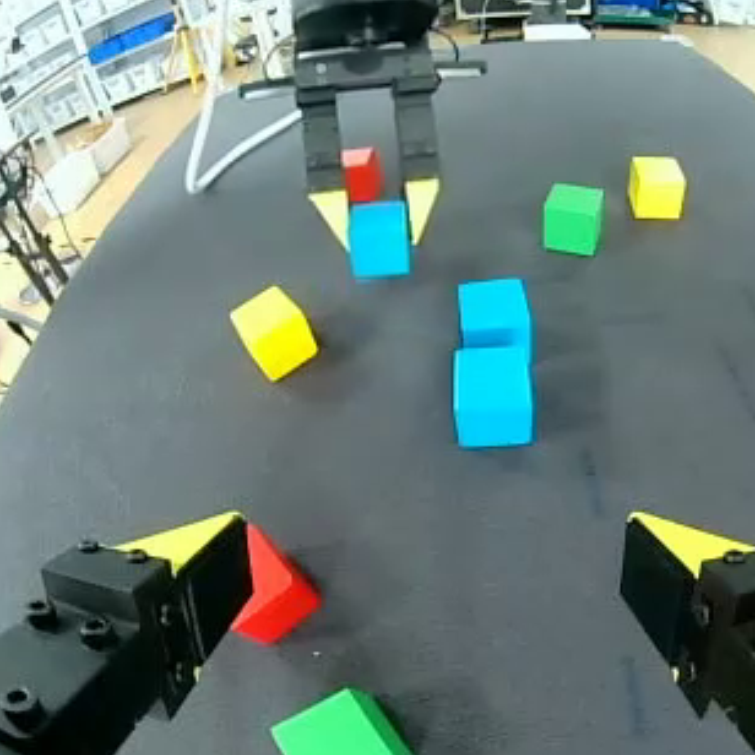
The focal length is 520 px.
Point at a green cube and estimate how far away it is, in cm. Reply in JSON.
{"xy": [572, 212], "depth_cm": 28.0}
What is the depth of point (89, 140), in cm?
249.2
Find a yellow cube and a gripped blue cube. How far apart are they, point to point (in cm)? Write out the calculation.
Yellow cube: at (273, 327), depth ≈ 23.9 cm
Gripped blue cube: at (376, 234), depth ≈ 26.5 cm
Offset across the image ≈ 6.7 cm
Depth offset = 26.5 − 23.9 = 2.6 cm
Distance = √(offset across the image² + depth offset²) = √(6.7² + 2.6²) = 7.2 cm
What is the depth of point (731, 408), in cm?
21.2
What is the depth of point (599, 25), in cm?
326.3
